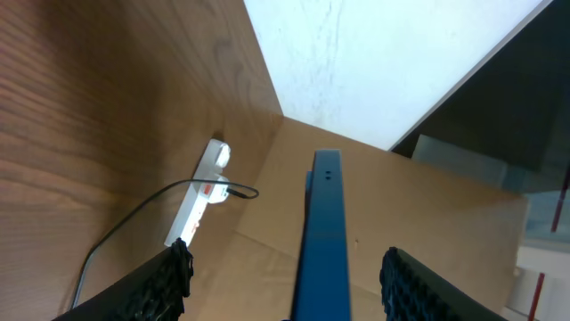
The camera sees point (487,28) at a depth of 334mm.
From the lens, point (354,113) is about 733mm away.
The estimated depth of point (535,71) from the camera is 443mm.
The distance from the camera to point (469,106) is 628mm.
In this image, the depth of point (424,234) is roughly 820mm.
Of point (539,257) and point (542,38), the one nearer the lens is point (542,38).
